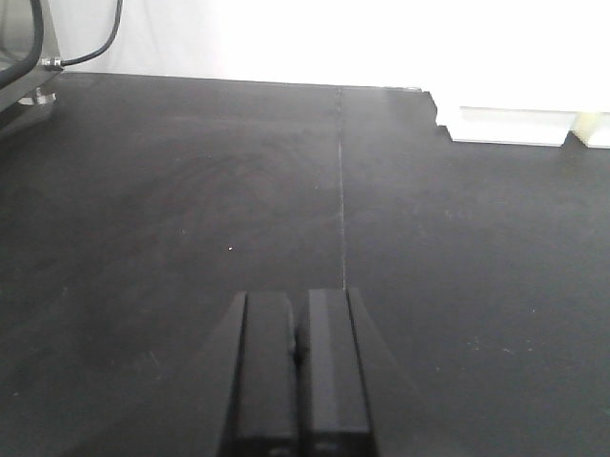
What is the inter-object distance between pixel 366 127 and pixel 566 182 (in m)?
0.235

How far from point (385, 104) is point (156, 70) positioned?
37.7cm

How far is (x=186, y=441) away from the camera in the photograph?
0.215 ft

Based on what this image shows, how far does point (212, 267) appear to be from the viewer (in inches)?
14.44

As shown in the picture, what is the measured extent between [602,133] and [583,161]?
50 millimetres

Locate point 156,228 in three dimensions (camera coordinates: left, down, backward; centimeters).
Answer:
(12.9, 0.0, -40.8)

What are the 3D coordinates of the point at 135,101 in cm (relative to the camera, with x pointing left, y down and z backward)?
(23.9, -18.0, -65.6)

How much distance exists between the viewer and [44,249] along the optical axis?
0.378 meters

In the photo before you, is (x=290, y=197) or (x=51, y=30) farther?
(x=51, y=30)

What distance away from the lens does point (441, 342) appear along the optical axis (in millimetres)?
315

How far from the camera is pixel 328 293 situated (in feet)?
0.359

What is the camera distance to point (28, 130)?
0.565 meters

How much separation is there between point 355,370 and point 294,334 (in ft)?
0.055

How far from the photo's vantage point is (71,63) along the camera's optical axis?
2.237 ft

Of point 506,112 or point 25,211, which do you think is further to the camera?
point 506,112

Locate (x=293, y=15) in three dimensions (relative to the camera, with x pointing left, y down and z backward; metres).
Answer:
(0.018, -0.324, -0.706)

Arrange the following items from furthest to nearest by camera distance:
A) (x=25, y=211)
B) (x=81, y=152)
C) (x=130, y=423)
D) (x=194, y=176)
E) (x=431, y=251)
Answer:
(x=81, y=152) > (x=194, y=176) > (x=25, y=211) > (x=431, y=251) > (x=130, y=423)

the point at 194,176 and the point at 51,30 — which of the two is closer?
the point at 194,176

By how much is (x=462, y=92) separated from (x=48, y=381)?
48.4 centimetres

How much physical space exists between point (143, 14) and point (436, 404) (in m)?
0.695

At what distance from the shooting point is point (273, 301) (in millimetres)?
110

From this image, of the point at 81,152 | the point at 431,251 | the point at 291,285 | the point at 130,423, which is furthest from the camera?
the point at 81,152

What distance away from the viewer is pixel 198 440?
2.59 inches
